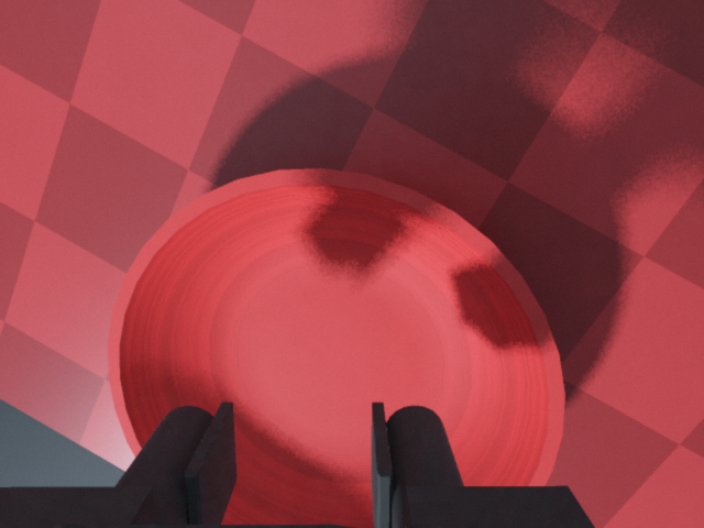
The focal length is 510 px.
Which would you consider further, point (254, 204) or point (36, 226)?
point (36, 226)

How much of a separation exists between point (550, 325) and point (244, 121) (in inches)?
3.52

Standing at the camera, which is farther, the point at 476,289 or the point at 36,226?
the point at 36,226

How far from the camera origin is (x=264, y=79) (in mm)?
121

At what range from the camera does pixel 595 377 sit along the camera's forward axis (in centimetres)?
12.6

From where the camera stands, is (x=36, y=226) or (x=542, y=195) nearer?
(x=542, y=195)

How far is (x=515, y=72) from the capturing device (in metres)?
0.111

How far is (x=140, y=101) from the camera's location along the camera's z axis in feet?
0.420

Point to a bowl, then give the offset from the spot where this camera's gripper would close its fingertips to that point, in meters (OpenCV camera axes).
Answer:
(332, 339), offset (0.005, -0.017, 0.027)

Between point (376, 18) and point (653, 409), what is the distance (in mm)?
114

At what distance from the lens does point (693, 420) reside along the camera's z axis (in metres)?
0.125

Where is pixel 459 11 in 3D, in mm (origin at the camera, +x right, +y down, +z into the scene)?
(23, -54, 110)

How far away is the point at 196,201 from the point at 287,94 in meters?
0.035

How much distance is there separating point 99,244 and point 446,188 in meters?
0.095

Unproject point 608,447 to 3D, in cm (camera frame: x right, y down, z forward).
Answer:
(6.5, 4.7, 13.0)

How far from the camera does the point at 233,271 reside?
0.418ft

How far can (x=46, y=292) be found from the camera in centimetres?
14.8

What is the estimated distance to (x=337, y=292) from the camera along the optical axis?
12.8cm
